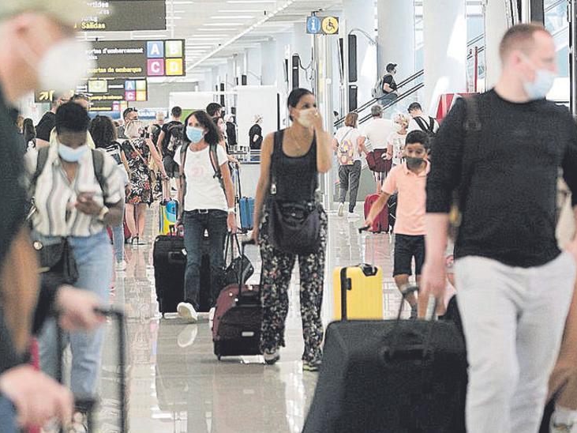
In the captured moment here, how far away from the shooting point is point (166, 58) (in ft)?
109

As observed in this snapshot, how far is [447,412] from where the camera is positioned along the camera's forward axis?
511 centimetres

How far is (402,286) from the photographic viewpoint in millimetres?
9062

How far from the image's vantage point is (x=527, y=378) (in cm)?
490

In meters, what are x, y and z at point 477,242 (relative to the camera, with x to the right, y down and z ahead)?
(0.64, 0.09, 4.74)

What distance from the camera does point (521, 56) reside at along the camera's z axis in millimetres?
4812

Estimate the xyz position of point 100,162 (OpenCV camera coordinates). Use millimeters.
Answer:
(-851, -245, 6271)

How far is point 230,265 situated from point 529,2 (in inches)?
149

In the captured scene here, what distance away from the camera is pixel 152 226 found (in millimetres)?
24555

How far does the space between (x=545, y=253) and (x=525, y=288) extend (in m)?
0.14

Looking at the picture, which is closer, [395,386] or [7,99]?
[7,99]

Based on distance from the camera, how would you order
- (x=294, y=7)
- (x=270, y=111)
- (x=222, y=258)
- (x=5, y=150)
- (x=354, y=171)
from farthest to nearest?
(x=294, y=7) → (x=270, y=111) → (x=354, y=171) → (x=222, y=258) → (x=5, y=150)

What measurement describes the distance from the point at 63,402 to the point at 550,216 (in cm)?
281

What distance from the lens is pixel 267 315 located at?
816 centimetres

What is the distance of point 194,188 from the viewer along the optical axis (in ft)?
33.4

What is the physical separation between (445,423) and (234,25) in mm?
40716

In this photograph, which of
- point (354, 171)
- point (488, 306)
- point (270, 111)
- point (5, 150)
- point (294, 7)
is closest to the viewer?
point (5, 150)

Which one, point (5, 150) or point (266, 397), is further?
point (266, 397)

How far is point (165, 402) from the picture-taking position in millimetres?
7205

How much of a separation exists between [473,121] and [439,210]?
33cm

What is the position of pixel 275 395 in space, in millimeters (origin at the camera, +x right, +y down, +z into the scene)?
(-67, 945, 7328)

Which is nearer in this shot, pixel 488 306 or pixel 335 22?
pixel 488 306

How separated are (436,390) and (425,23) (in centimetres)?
2266
